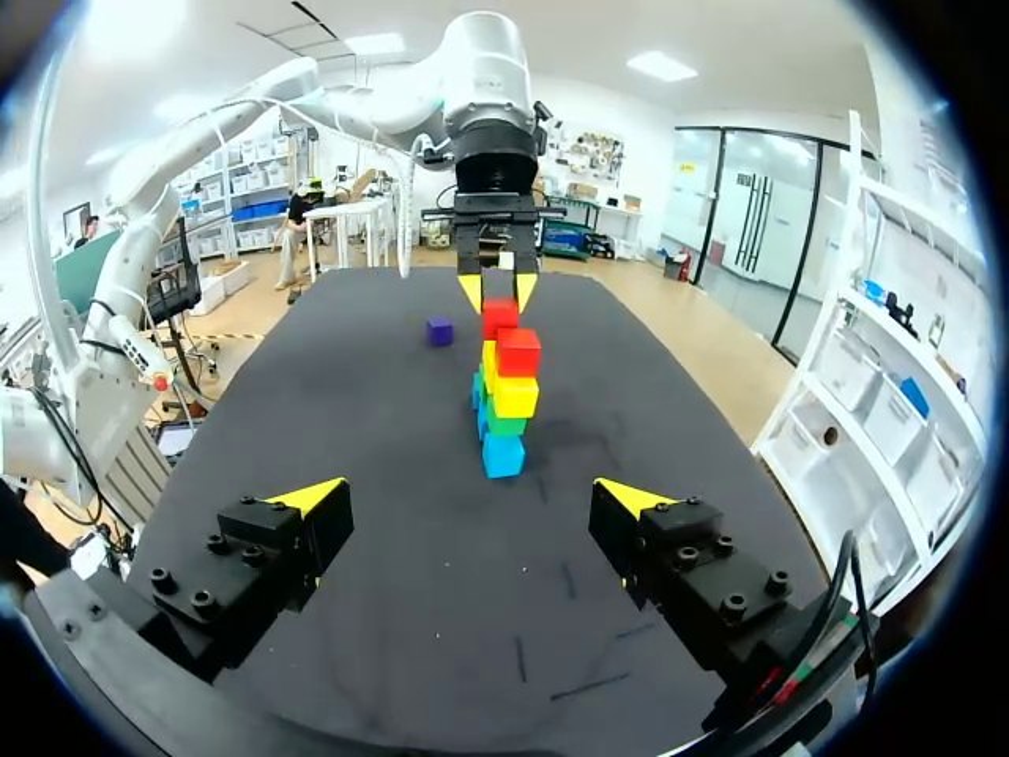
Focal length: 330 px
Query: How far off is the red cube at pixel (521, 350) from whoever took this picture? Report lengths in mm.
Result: around 252 mm
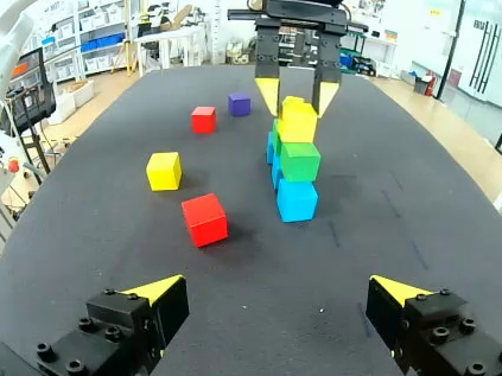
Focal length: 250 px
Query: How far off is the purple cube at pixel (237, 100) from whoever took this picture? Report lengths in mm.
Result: around 384 mm
